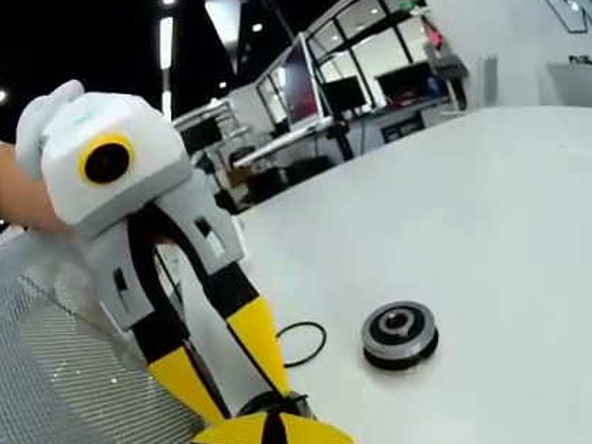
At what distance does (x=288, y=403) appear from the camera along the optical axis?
0.400 feet

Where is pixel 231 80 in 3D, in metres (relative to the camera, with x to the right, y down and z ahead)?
(-0.944, -2.213, 4.213)

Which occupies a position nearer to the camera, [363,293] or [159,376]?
[159,376]

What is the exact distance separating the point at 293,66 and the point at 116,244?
0.798 m

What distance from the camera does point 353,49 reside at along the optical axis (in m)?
3.269

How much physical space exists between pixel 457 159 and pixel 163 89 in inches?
165.56

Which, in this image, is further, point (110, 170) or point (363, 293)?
point (363, 293)

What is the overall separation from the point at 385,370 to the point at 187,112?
4767mm

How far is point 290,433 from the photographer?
80mm

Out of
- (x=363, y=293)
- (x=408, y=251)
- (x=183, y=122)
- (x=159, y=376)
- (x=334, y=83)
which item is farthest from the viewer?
(x=183, y=122)

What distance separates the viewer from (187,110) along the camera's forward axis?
422.0 centimetres

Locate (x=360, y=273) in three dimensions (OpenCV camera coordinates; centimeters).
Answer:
(5.3, 4.2, 24.1)

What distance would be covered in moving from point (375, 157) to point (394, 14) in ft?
9.593

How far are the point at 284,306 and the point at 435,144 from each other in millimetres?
506

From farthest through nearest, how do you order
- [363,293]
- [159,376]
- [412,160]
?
[412,160], [363,293], [159,376]

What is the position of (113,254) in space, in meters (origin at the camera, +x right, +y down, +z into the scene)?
(-0.099, 0.015, 0.141)

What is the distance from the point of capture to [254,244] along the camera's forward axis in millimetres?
404

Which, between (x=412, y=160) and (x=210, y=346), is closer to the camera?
(x=210, y=346)

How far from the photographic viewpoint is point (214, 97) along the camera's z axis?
168.87 inches

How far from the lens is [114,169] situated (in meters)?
0.124

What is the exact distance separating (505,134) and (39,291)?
2.481 feet

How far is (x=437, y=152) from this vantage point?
51.2 cm

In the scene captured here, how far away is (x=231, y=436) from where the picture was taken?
74 mm
